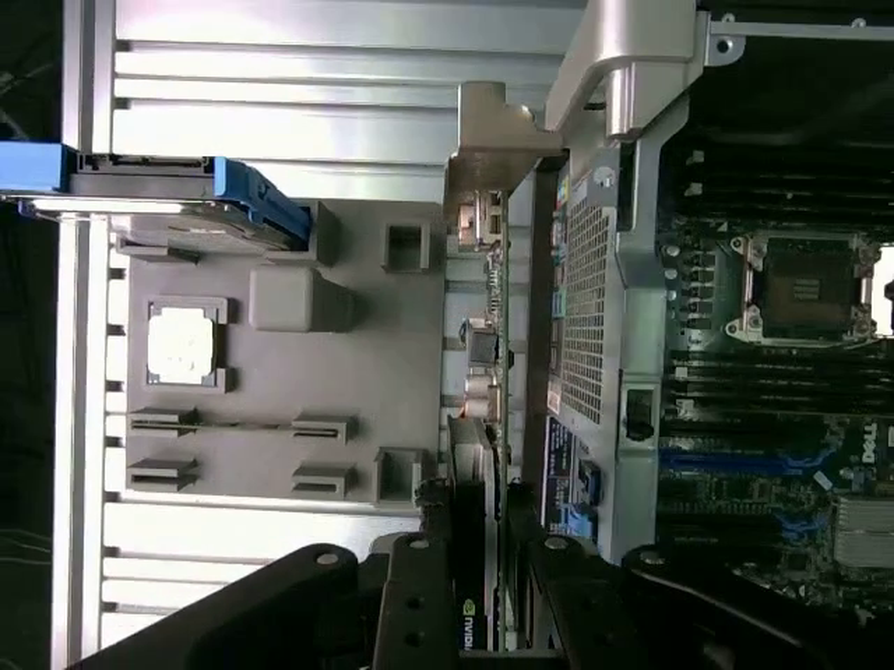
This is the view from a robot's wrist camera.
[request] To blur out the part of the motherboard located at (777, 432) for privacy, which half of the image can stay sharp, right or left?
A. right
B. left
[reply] B
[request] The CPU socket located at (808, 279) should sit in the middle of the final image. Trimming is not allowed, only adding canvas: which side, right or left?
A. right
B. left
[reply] A
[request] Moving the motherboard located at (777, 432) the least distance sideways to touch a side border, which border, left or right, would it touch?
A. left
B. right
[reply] B
